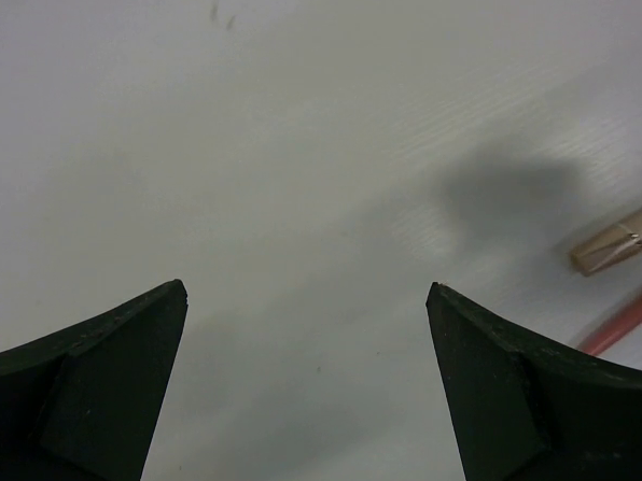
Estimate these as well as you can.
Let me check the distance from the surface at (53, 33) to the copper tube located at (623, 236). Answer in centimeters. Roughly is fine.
44 centimeters

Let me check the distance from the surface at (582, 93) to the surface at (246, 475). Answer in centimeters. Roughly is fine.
34 centimeters

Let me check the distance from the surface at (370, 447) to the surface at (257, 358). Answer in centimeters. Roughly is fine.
9 centimeters

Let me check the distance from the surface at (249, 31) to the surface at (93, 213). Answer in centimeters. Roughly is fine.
18 centimeters

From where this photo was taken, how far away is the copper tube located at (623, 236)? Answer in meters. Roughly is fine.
0.25 meters

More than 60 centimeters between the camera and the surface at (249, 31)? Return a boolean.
False

